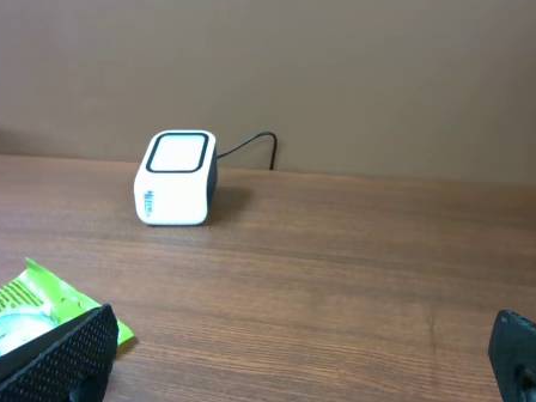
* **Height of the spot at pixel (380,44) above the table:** 20.2 centimetres.
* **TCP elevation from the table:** 18.6 centimetres.
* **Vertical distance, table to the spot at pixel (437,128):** 8.5 centimetres.
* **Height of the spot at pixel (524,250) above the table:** 0.0 centimetres.
